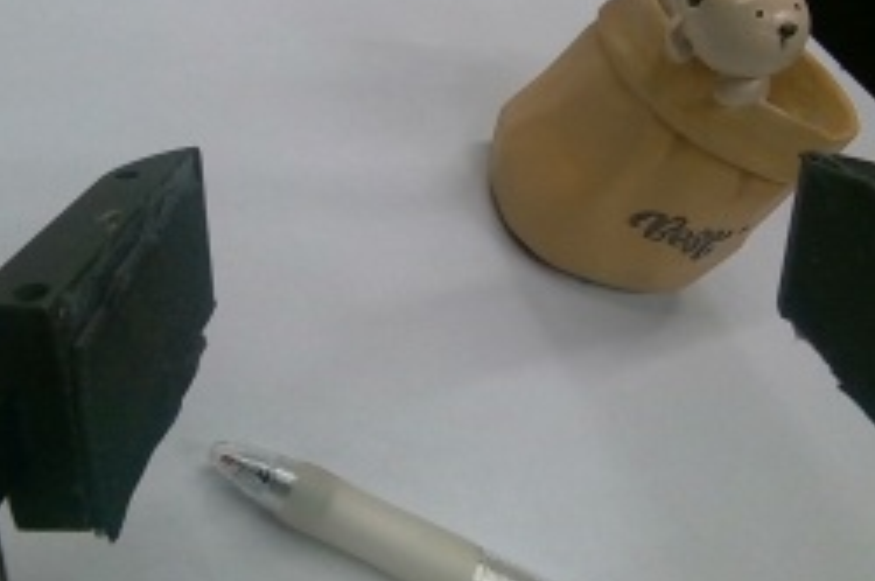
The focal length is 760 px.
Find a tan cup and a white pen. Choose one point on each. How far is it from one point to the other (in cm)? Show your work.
Tan cup: pixel (645, 173), depth ~ 20.4 cm
White pen: pixel (390, 540), depth ~ 14.2 cm
Difference in the image plane ~ 9.6 cm
Depth difference = 20.4 - 14.2 = 6.2 cm
Total distance = sqrt(difference in the image plane**2 + depth difference**2) = sqrt(9.6**2 + 6.2**2) = 11.4 cm
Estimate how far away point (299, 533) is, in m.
0.143
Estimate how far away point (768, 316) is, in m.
0.275
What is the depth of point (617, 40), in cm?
20.6
